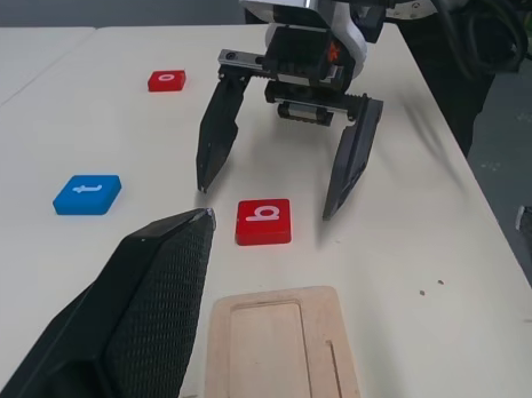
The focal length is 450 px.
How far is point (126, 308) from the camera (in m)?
0.062
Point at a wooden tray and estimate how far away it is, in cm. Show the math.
Pixel: (283, 396)
Edges: (207, 370), (352, 370)
Apparent span = 352 - 207 = 145 px
True span: about 6.8 cm
Depth = focal length * true span / apparent span = 450 * 6.8 / 145 = 21.1 cm
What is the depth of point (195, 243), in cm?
9.2
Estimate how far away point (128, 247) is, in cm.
7.4
